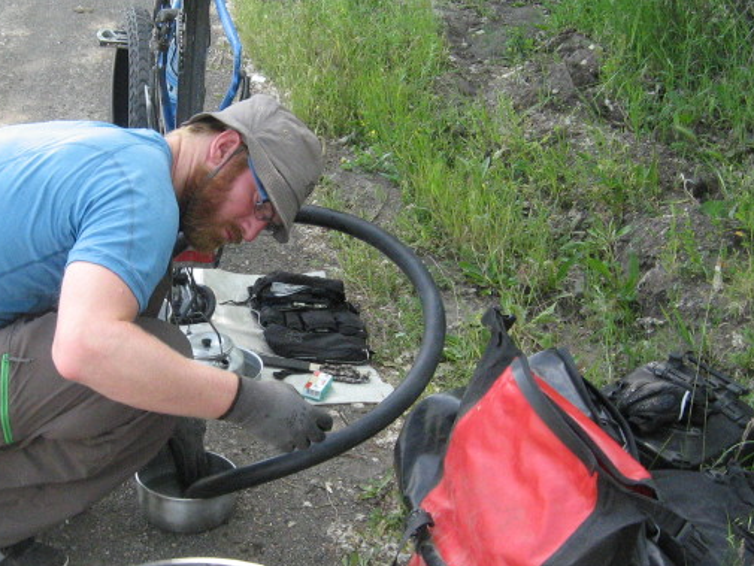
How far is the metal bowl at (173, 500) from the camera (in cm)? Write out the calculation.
Endpoints: (137, 497), (237, 497)
Physical span: about 27.1 cm
Span in pixels = 237 - 137 = 100 px
Focal length: about 1210 px
Depth = focal length * physical span / span in pixels = 1210 * 27.1 / 100 = 327.9 cm
